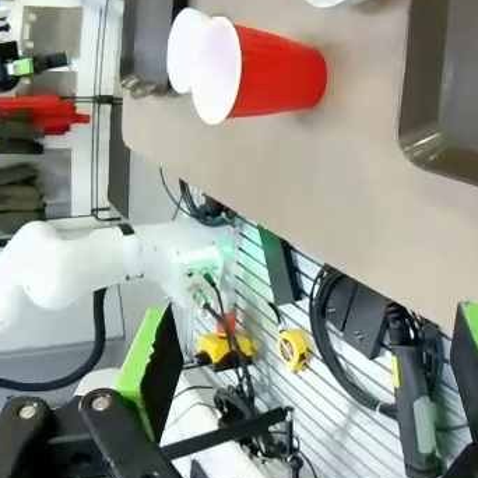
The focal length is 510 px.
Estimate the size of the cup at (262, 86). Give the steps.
True span ≈ 12.7 cm
Endpoints: (194, 63), (316, 104)
Span in pixels = √((316 − 194)² + (104 − 63)²) = 129 px
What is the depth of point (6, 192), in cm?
328.9
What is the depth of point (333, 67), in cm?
47.9
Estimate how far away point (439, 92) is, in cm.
37.3
